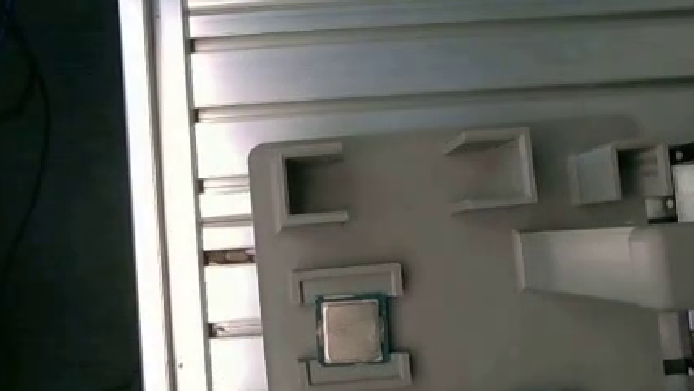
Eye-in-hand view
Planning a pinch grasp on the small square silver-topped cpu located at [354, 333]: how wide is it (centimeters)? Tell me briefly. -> Measured across, the small square silver-topped cpu located at [354, 333] comes to 3.5cm.
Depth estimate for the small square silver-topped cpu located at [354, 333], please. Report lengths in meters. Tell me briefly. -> The range from the camera to the small square silver-topped cpu located at [354, 333] is 0.336m.
